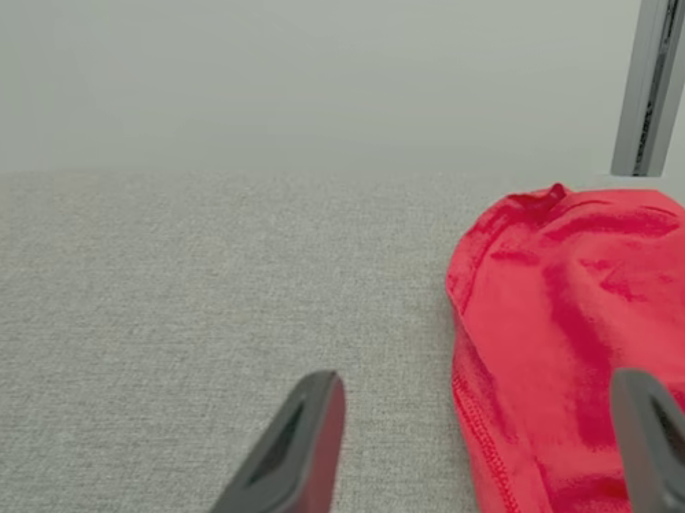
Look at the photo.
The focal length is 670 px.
- Tell me the distance from the camera to pixel (306, 467). In m, please.
- From where the picture was taken, pixel (306, 467) is about 0.09 m away.
- Give me the difference in range between pixel (183, 91) and pixel (63, 333), the first being farther. In m, please.
- Subtracting the depth of pixel (63, 333) from that of pixel (183, 91) gives 0.53 m.
- Work out how far pixel (43, 74) is from the camera's viewpoint. In m, please.
- The image puts pixel (43, 74) at a depth of 0.86 m.
- Say which is nearer to the lens: pixel (320, 0) or pixel (29, 410).
- Between pixel (29, 410) and pixel (320, 0), the nearer to the camera turns out to be pixel (29, 410).
- dist pixel (63, 333) to pixel (364, 118) (m)?
- Straight-line distance, pixel (63, 333) to pixel (364, 118): 0.57 m.
- Straight-line distance, pixel (320, 0) to pixel (183, 91) (m)?
- From pixel (320, 0) to pixel (183, 91) it is 0.19 m.
- Please compute the straight-line distance between pixel (43, 74) and pixel (29, 410). In m, please.
- distance from pixel (43, 74) to pixel (29, 410) is roughly 0.68 m
- From this vantage point, how far off is pixel (364, 118) (m)?
- The range from the camera to pixel (364, 118) is 0.82 m.
